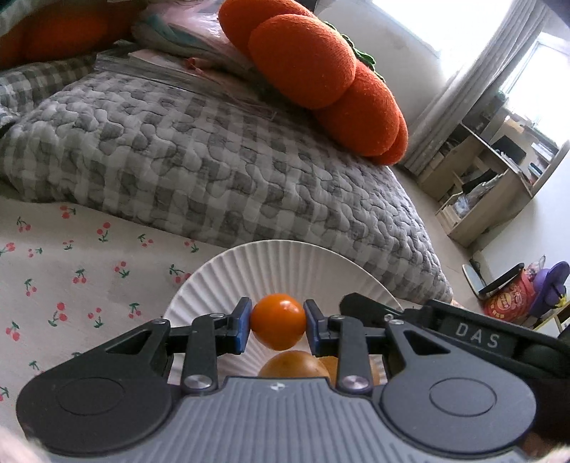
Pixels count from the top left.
Operator: Edge to edge, how wide is the small orange fruit at pixel (278, 320) (inches)? Tell me briefly.
Robot: Looks like 1.1 inches.
Operator: Find the real distance, not the image one, between the orange pumpkin cushion at pixel (303, 57) and the grey checked quilt at pixel (177, 161). I need it in inches. Tell me briefly.
Robot: Close to 6.8 inches.
Operator: How much is the distance from the white ribbed plate at pixel (258, 269) to the small orange fruit at pixel (278, 320) (inches)? Answer in a sentence.
Robot: The distance is about 2.6 inches.
